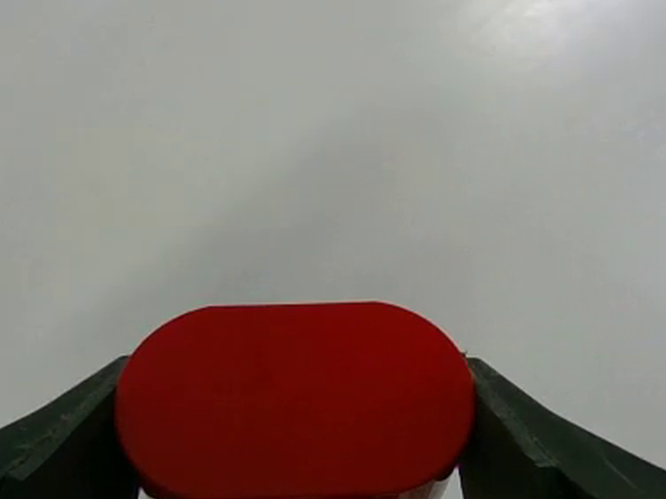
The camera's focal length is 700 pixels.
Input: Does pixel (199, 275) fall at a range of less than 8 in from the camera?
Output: No.
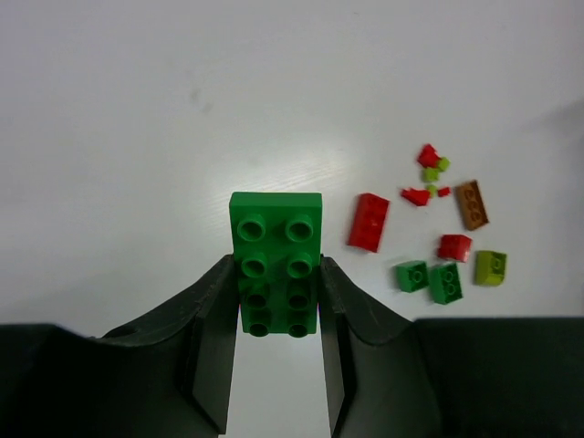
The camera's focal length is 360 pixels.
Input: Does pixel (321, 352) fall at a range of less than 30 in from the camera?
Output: Yes.
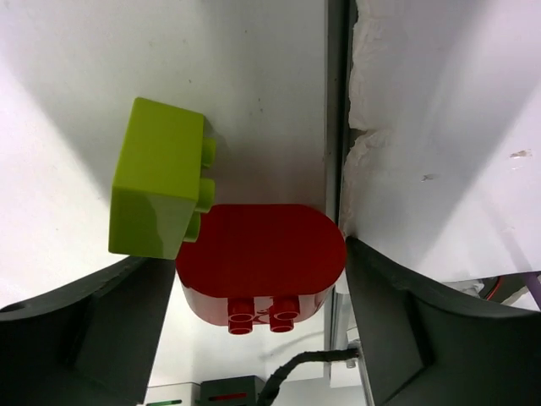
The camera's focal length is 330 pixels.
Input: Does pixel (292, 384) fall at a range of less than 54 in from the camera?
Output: Yes.
